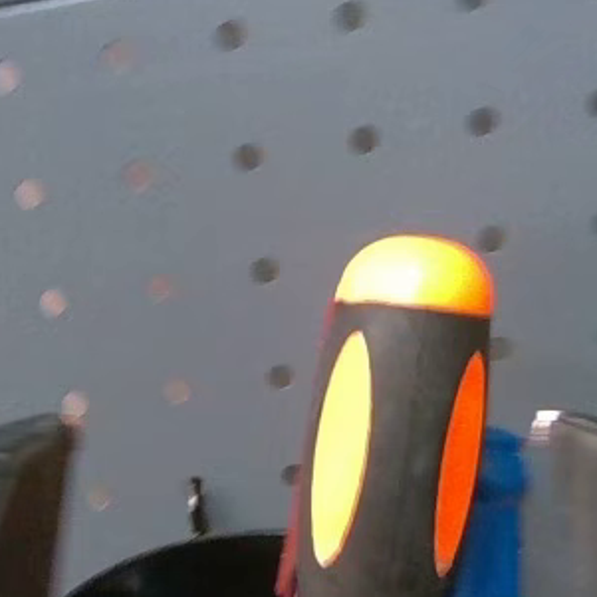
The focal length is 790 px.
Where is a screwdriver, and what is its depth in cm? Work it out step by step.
Position in the image: (387, 486)
Endpoints: (293, 512), (458, 539)
Span in the image = sqrt((458 - 293)^2 + (539 - 512)^2) = 167 px
Actual span: about 2.5 cm
Depth = focal length * actual span / span in the image = 790 * 2.5 / 167 = 11.8 cm
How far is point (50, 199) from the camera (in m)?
0.19
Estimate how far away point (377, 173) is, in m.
0.18
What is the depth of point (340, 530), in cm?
11.4
